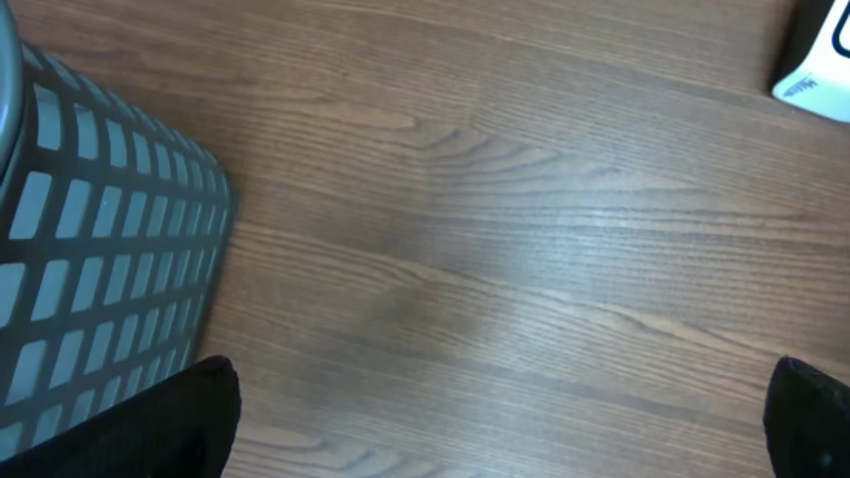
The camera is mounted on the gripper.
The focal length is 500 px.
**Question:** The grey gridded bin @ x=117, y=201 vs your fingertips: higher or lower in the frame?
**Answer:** In the frame, the grey gridded bin @ x=117, y=201 appears higher than the fingertips.

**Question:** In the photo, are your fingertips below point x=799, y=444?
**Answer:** No.

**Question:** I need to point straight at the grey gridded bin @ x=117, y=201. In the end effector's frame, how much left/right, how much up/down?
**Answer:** Move the gripper 18.7 centimetres left and 3.2 centimetres down.

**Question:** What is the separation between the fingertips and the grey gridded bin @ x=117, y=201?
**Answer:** The gap is 24.2 centimetres.

